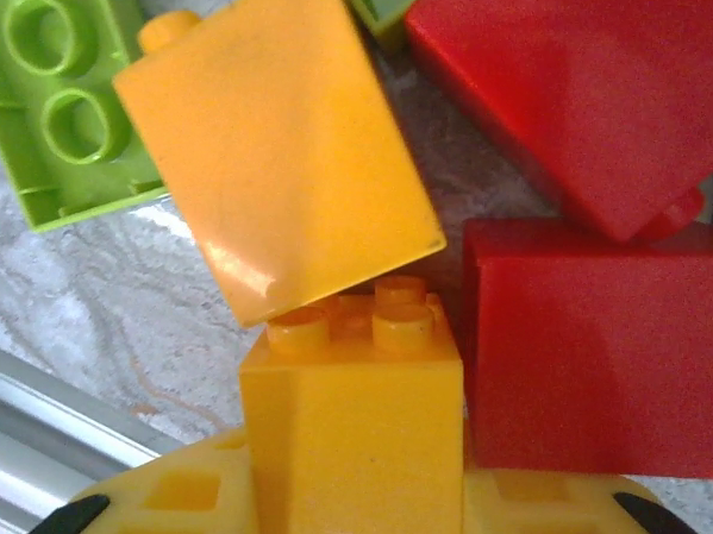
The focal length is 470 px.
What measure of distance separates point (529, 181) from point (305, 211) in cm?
4.1

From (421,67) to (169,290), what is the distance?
7.0 centimetres

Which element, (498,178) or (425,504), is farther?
(498,178)

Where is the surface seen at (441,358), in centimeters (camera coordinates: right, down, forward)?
(1.2, 1.3, 6.3)

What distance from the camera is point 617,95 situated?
0.171 ft

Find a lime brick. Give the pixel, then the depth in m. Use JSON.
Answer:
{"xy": [56, 95], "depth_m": 0.081}

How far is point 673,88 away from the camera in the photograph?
0.167 ft

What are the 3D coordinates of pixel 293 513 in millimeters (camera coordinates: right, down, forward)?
(-9, 37, 69)

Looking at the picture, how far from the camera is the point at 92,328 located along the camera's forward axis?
0.353 ft

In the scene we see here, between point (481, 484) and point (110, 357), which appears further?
point (110, 357)

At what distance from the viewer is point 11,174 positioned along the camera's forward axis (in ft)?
0.28

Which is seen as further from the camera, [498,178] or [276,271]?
[498,178]

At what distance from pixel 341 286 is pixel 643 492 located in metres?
0.05

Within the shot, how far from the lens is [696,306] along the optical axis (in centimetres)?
5.7

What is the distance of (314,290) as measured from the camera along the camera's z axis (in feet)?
0.21

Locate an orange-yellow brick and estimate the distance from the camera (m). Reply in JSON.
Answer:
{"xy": [351, 423], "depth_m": 0.065}

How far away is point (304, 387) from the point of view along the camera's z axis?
0.212ft

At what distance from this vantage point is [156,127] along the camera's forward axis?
0.199 ft

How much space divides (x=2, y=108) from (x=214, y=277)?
0.06 metres
